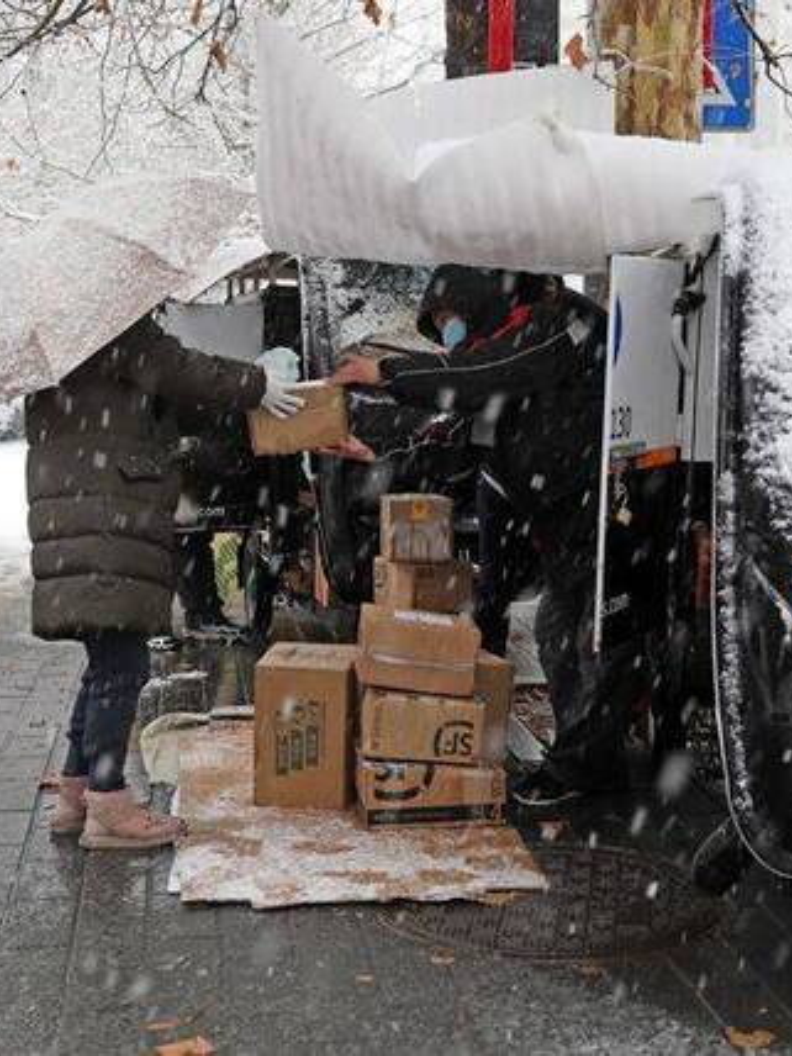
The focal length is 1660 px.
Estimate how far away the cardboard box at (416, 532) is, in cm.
594.5
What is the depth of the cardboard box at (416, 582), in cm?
593.8
